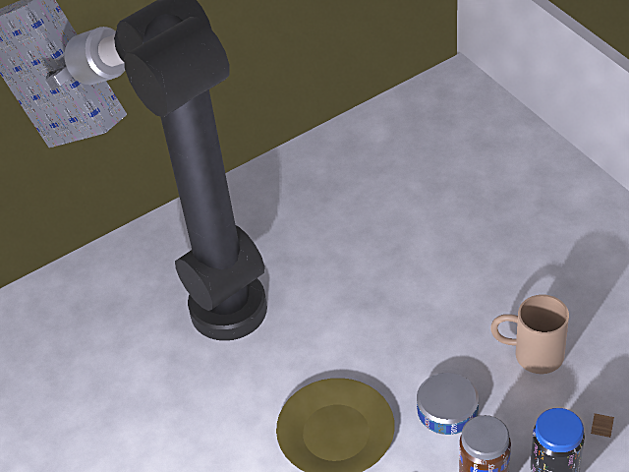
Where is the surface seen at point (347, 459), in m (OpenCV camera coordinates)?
(0.045, 0.303, 1.729)

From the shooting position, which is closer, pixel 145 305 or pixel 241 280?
pixel 241 280

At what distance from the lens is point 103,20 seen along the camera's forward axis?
3.42m

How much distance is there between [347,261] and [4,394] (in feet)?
1.80

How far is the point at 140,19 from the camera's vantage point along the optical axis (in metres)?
1.68

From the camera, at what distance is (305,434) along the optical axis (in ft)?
5.78

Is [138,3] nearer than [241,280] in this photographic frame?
No

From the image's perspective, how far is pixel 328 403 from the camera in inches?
70.55

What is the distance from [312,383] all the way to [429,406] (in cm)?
17.4

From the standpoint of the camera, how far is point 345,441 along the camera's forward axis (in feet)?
5.74

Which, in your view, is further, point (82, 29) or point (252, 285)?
point (82, 29)

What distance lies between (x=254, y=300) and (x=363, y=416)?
249mm

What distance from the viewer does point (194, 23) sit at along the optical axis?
1555 mm

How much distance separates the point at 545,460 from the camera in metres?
1.64

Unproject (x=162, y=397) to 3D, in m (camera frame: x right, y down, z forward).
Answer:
(-0.218, 0.232, 1.827)

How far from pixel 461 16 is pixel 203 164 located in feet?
2.46

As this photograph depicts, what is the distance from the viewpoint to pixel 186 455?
175.9 centimetres
